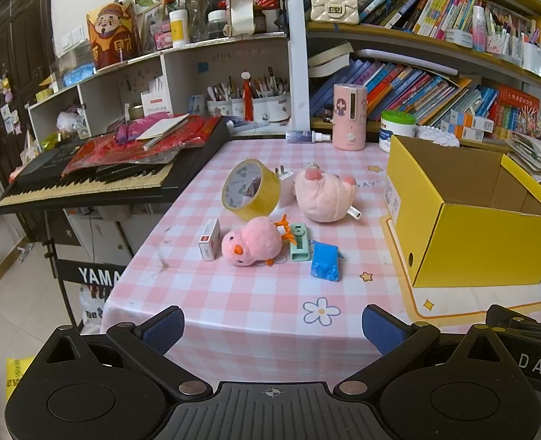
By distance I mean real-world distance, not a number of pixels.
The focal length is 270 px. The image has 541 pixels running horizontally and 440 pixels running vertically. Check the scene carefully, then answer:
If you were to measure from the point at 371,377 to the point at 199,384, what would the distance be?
0.148 feet

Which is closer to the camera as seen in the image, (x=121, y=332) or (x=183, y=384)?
(x=183, y=384)

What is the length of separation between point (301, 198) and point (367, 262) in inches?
4.94

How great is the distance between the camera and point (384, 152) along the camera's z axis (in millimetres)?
635

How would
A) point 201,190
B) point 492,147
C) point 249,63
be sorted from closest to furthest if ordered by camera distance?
point 201,190
point 492,147
point 249,63

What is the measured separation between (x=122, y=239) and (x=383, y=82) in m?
1.204

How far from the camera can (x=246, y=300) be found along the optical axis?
0.293 meters

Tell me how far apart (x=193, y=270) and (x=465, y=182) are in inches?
18.31

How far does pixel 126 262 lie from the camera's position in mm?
1220

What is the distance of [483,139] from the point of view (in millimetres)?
651

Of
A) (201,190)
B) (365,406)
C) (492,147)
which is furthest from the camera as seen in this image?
(492,147)

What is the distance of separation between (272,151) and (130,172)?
1.128ft

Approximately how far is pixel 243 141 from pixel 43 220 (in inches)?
36.85

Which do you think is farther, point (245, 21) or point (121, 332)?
point (245, 21)

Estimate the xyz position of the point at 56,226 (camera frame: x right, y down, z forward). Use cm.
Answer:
(-154.8, 0.8, 154.7)

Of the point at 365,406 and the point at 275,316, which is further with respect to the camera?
the point at 275,316

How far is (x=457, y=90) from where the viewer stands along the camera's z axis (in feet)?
2.039

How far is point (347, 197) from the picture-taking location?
1.220ft

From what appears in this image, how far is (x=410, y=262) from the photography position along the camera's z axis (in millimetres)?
303

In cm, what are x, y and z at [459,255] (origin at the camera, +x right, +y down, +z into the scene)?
(20.4, 3.5, 24.4)

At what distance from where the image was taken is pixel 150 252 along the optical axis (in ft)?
1.229

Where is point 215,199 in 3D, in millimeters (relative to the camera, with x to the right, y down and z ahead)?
(-99, -38, 487)

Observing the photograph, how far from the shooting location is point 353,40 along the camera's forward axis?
644 millimetres
